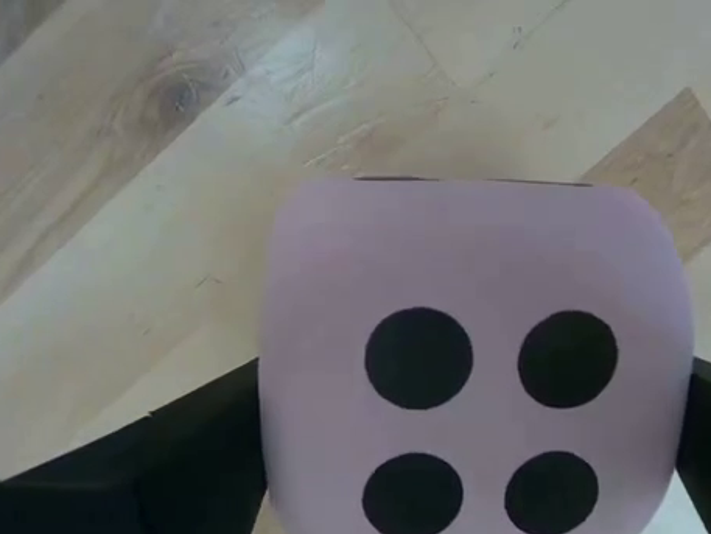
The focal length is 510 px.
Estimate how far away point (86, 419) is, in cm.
15.9
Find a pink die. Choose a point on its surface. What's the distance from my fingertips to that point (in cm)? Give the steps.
Where the fingertips would meet: at (474, 373), depth ~ 11.0 cm
Pink die: at (478, 341), depth ~ 8.1 cm
Forward = object depth - fingertip depth = 8.1 - 11.0 = -2.9 cm
Right of the fingertips ~ -0.2 cm
Down from the fingertips ~ -1.0 cm
Straight-line distance = sqrt(forward**2 + right**2 + down**2) = sqrt((-2.9)**2 + (-0.2)**2 + (-1.0)**2) = 3.1 cm
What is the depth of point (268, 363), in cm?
8.1
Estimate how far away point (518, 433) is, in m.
0.084
